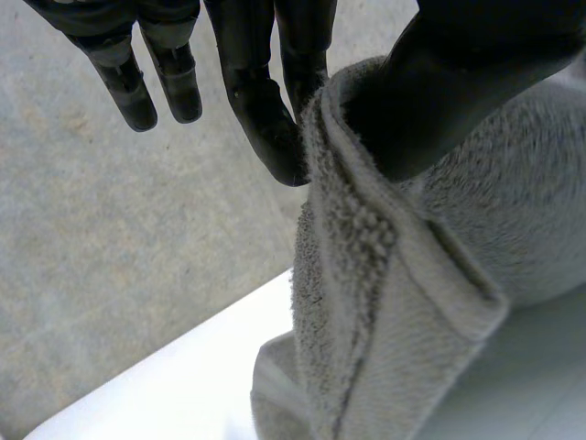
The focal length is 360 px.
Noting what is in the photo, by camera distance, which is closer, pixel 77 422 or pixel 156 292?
pixel 77 422

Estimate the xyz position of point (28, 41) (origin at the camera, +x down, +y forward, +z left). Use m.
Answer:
(-0.285, 0.561, 0.417)

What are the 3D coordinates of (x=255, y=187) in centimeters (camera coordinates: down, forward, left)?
(-7.2, 72.4, 7.6)

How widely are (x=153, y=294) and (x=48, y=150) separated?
11.55 inches

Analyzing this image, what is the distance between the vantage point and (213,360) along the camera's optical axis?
1.739 feet

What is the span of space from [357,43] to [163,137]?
489 millimetres

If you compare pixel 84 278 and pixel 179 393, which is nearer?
pixel 179 393

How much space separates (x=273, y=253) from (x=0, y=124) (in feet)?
1.644

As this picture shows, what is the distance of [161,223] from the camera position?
64.9 centimetres

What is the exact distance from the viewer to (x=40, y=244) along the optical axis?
1.881ft

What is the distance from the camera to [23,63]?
559mm

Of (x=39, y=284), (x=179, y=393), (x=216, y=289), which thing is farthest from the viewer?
(x=216, y=289)

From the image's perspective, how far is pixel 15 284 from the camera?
560mm

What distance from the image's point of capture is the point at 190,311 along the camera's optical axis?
2.215 ft

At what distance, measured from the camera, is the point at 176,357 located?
1.930 ft

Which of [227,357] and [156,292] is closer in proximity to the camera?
[227,357]

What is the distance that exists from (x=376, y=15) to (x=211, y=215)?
23.97 inches

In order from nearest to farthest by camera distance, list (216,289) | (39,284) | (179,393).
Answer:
(179,393)
(39,284)
(216,289)

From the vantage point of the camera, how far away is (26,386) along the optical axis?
1.869 ft

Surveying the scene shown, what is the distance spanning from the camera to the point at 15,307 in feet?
1.840

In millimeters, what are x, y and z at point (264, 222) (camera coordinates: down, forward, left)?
(-2, 732, 60)

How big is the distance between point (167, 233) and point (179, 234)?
23mm

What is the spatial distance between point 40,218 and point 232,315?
0.353m
